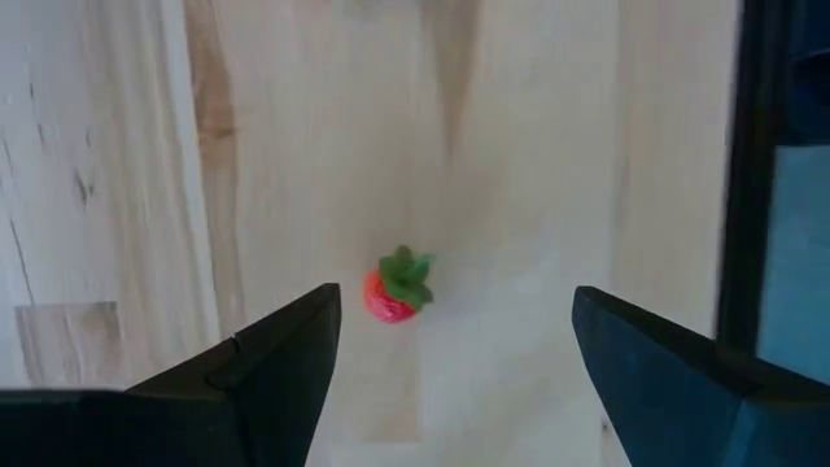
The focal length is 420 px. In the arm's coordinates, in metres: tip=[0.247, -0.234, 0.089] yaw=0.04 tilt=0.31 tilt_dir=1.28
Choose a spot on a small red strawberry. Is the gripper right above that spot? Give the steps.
Small red strawberry: pixel (394, 286)
Where the gripper would land: (424, 273)
Error right in the image ≈ -0.013 m
Error up in the image ≈ -0.003 m
Image right, in the arm's axes = (cos(yaw), sin(yaw)) = (cos(0.04), sin(0.04)) = (0.999, 0.040)
Image up, in the arm's axes = (-sin(yaw), cos(yaw)) = (-0.040, 0.999)
Move = error right × image right + error up × image up = -0.013 × (0.999, 0.040) + (-0.003) × (-0.040, 0.999) = (-0.013, -0.004) m
New position = tip + move = (0.247, -0.234) + (-0.013, -0.004) = (0.234, -0.238) m
Length of the move = √((-0.013)² + (-0.004)²) = 0.014 m
Lined up (within 0.02 m)? 0.014 < 0.02, so yes
